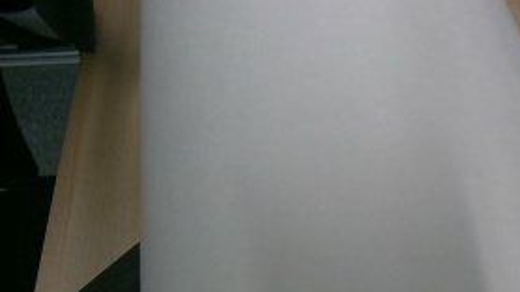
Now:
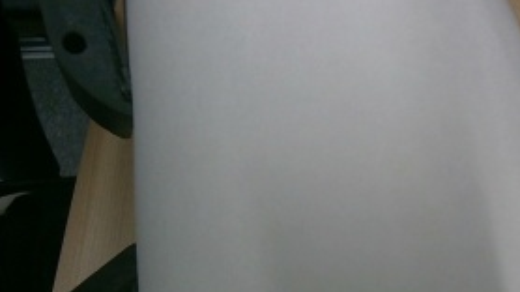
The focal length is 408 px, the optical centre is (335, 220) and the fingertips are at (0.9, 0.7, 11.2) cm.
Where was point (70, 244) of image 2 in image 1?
[51, 242]
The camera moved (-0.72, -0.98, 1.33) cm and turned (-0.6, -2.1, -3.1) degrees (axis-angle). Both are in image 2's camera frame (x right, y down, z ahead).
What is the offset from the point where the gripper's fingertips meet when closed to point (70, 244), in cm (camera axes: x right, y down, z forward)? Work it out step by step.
Match in image 1: (51, 242)
Lens distortion: small
Corrected for the turn = (51, 242) rotated by (0.6, 2.1, 3.1) degrees = (72, 223)
Parallax in y = 223 - 244 = -21 px
Pixels from centre = 223 - 220 = 3 px
Depth = (focal length × move down - pixels from centre × move ahead) / parallax = (408 × (-0.98) - 3 × 1.33) / (-21) = (-399.84 - 3.99) / (-21) = -403.83 / (-21) = 19.2 cm
Right of the camera = (x - centre x) × depth / focal length = (70 - 335) × 19.2 / 408 = -12.5 cm
Down from the camera = (y - centre y) × depth / focal length = (244 - 220) × 19.2 / 408 = 1.1 cm
Offset = (right, down, depth) - fingertips = (-12.5, 1.1, 19.2) - (0.9, 0.7, 11.2) = (-13.4, 0.4, 8.0) cm
Between the fingers? no
